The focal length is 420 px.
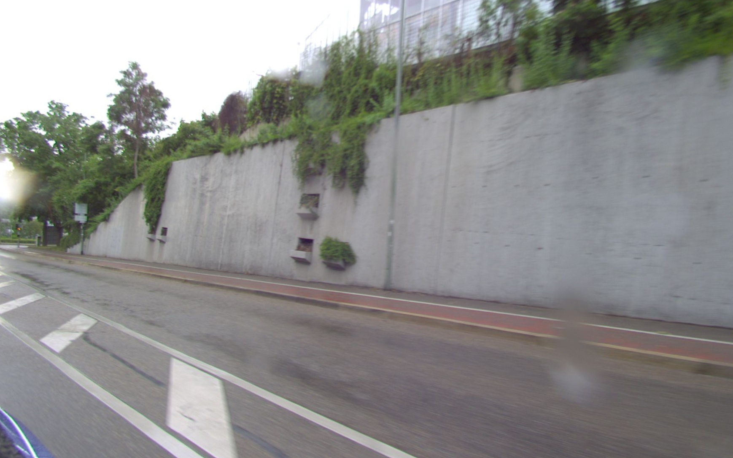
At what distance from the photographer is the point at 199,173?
2013 cm

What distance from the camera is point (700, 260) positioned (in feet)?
22.0

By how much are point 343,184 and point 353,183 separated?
588 millimetres

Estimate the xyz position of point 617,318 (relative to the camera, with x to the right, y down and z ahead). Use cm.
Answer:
(431, 149, 732)

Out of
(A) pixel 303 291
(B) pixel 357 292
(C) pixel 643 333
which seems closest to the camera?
(C) pixel 643 333

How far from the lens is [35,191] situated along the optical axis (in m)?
39.6

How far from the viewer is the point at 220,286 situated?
55.8ft

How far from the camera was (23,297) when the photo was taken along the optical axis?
1289cm

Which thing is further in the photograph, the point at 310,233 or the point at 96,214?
the point at 96,214

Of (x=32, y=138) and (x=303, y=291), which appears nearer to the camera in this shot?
(x=303, y=291)

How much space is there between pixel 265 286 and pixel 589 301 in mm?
10345

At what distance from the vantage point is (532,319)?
827cm

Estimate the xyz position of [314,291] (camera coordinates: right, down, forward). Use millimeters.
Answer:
(-1584, 1862, 12844)

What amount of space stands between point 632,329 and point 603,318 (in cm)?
46

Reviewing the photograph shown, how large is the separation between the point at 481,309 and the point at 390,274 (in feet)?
7.90

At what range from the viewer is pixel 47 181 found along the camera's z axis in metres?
39.2

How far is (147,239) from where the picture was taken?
23711mm

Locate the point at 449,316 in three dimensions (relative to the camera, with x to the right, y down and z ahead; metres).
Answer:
(1.86, 1.92, 9.50)

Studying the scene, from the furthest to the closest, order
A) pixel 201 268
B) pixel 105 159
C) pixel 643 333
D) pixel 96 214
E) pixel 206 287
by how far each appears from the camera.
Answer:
pixel 96 214 → pixel 105 159 → pixel 201 268 → pixel 206 287 → pixel 643 333

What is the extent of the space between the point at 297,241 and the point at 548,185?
26.5ft

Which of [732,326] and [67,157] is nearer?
[732,326]

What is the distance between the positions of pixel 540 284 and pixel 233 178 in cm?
1327

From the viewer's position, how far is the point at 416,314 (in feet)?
33.0
